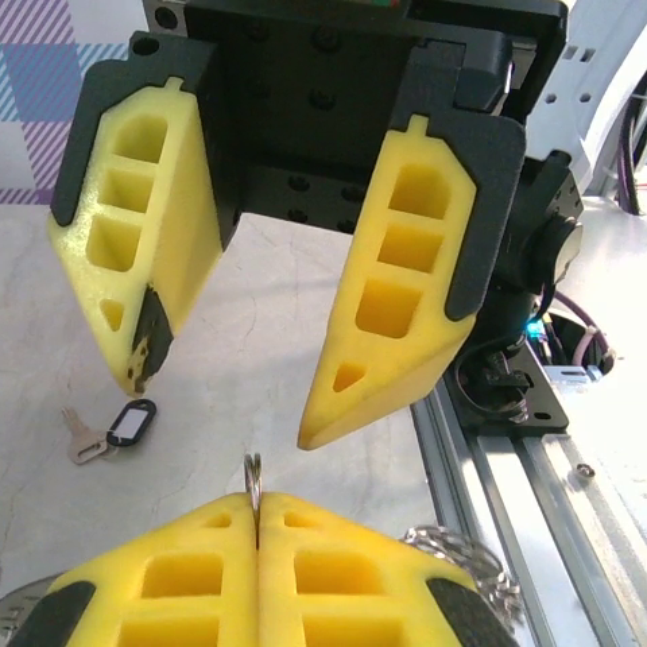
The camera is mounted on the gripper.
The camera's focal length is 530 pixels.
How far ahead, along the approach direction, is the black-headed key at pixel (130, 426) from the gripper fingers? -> Approx. 213 millimetres.
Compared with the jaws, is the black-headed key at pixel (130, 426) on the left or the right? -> Left.
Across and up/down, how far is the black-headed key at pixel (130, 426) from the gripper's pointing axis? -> 81 millimetres left, 138 millimetres down.
